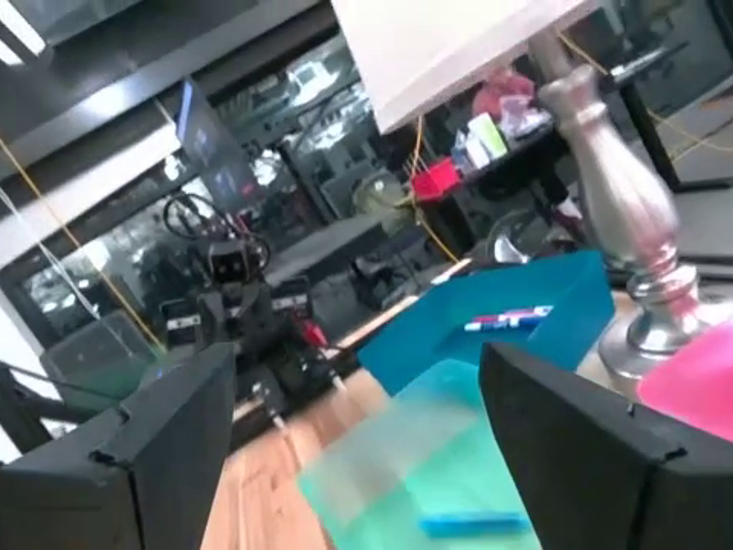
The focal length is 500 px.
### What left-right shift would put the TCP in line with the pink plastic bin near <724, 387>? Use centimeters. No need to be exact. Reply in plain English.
Laterally, the pink plastic bin near <724, 387> lies away from the gripper tips by 25 cm right.

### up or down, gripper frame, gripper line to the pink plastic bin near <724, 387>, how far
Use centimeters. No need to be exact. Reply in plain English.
To line the gripper up with the pink plastic bin near <724, 387> in its own frame, it must move 12 cm down.

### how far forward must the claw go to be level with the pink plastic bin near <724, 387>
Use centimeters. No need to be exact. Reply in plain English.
Projected onto the approach axis, the distance from the fingertips to the pink plastic bin near <724, 387> comes to 17 cm.

